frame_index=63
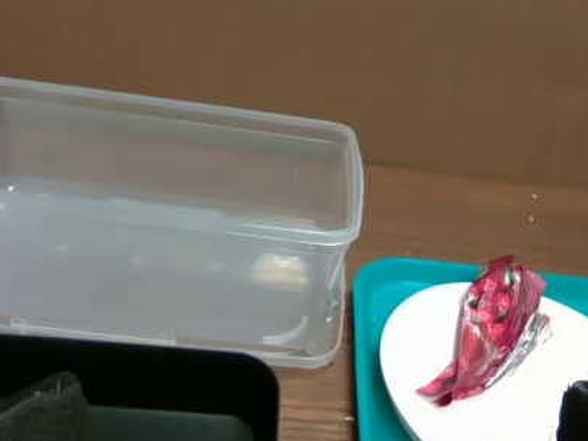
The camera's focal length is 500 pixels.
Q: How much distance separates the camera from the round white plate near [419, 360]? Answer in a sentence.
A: The camera's distance to the round white plate near [419, 360] comes out to 31.9 cm.
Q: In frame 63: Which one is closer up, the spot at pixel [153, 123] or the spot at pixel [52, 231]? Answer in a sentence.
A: Checking the spot at pixel [153, 123] against the spot at pixel [52, 231], the one with less depth is the spot at pixel [52, 231].
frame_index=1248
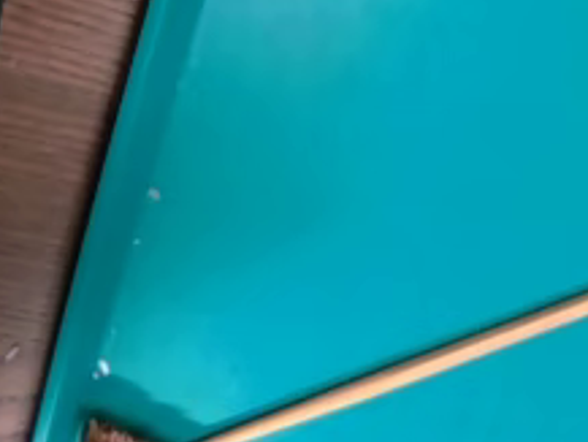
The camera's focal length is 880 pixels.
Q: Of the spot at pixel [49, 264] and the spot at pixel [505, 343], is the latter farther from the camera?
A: yes
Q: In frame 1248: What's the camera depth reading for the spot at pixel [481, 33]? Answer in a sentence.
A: The spot at pixel [481, 33] has a depth from the camera of 29.6 cm.
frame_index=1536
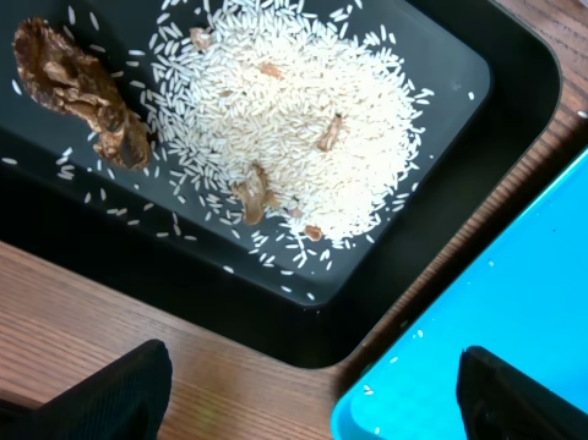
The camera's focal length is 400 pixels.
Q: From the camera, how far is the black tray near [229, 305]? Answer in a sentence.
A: The distance between the lens and the black tray near [229, 305] is 22.3 cm.
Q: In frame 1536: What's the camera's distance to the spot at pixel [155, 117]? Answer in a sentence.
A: The distance from the camera to the spot at pixel [155, 117] is 19.3 cm.
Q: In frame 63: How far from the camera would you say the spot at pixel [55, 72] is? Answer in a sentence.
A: The estimated depth of the spot at pixel [55, 72] from the camera is 57.8 cm.
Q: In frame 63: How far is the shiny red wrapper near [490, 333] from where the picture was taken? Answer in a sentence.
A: Measured from the camera, the shiny red wrapper near [490, 333] is 32.3 cm away.
